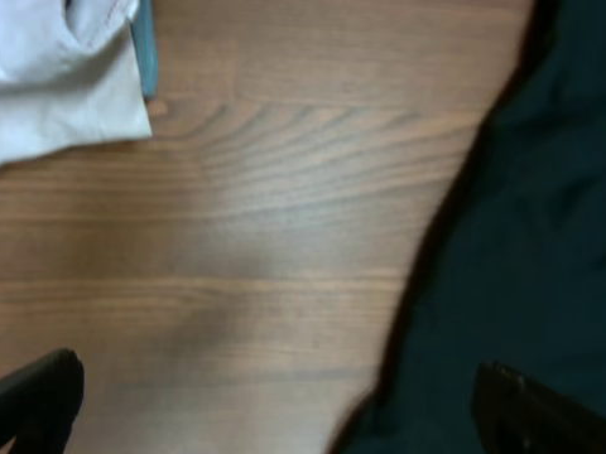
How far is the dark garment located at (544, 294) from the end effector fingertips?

Around 312 millimetres.

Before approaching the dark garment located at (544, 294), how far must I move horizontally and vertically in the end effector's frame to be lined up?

211 millimetres to the right; 118 millimetres down.

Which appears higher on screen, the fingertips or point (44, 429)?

The fingertips.

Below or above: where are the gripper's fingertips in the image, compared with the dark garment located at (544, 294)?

Below.

